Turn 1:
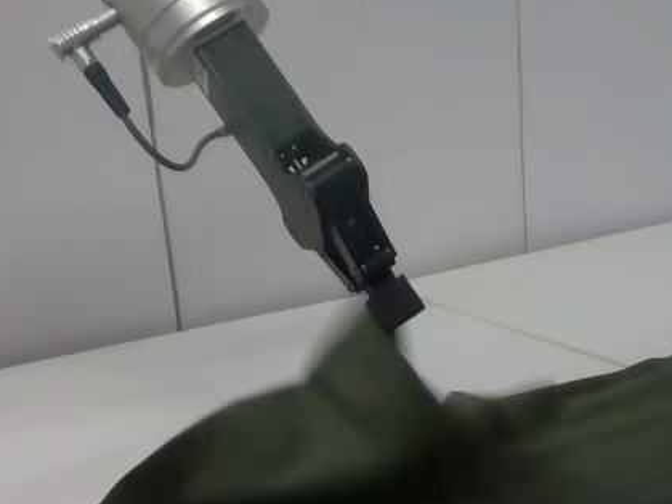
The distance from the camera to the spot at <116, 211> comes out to 82.3 centimeters.
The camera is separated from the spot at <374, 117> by 92.7 centimeters.
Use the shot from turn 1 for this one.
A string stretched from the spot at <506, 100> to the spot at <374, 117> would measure 15.7 centimeters.
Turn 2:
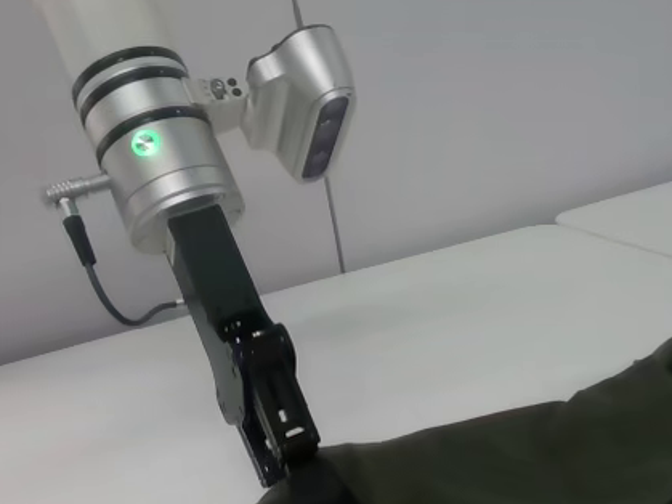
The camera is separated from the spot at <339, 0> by 83.5 centimeters.
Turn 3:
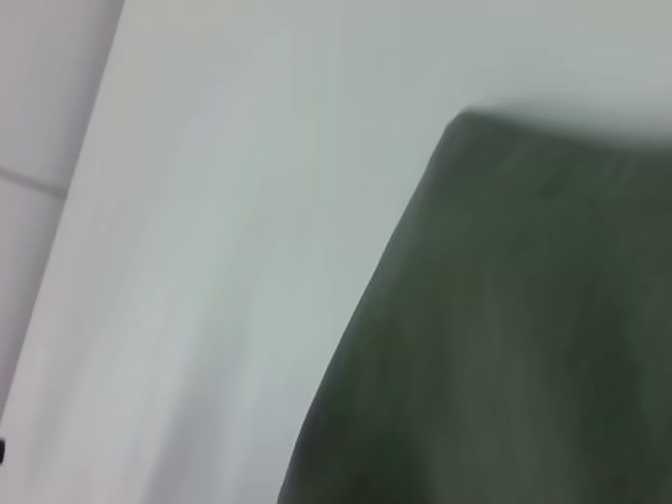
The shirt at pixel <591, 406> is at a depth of 30.0 centimeters.
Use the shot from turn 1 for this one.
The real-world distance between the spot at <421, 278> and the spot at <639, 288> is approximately 21.5 centimeters.
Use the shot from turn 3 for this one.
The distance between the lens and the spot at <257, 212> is 55.3 centimeters.
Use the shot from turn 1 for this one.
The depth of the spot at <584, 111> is 104.7 centimeters.
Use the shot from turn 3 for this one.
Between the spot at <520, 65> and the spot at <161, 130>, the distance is 35.9 centimeters.
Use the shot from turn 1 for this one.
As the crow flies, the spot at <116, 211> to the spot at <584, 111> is 51.8 centimeters.
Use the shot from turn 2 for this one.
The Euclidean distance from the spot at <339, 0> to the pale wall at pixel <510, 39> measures 17.0 centimeters.
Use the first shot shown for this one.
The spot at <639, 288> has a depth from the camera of 85.3 centimeters.
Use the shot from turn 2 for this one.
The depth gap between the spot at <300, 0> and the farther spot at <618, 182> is 14.3 centimeters.
